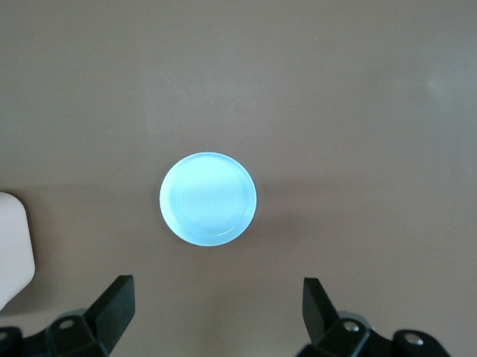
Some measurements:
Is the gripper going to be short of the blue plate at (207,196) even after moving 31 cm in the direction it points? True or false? true
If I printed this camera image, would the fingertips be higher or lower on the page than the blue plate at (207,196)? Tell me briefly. In the camera image, the fingertips appear lower than the blue plate at (207,196).
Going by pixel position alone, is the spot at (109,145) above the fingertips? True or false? True.
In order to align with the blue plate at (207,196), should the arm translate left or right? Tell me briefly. Relative to my fingers, the blue plate at (207,196) is on my left.
